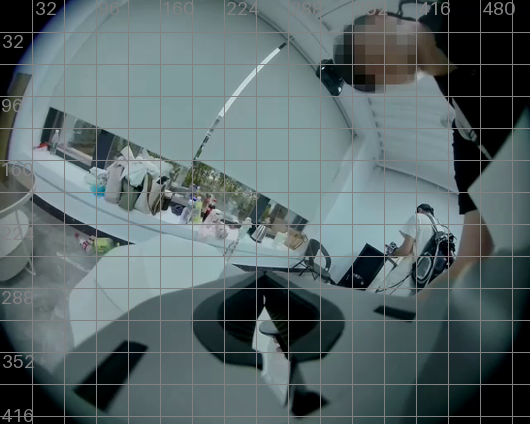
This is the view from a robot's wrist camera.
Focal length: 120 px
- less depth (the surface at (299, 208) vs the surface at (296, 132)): surface at (296, 132)
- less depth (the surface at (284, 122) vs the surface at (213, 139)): surface at (213, 139)
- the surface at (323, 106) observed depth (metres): 1.220
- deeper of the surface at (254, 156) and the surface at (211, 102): surface at (254, 156)
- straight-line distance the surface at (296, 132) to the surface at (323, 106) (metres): 0.617
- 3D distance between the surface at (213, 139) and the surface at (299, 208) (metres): 1.301
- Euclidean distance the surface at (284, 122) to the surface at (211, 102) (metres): 0.718
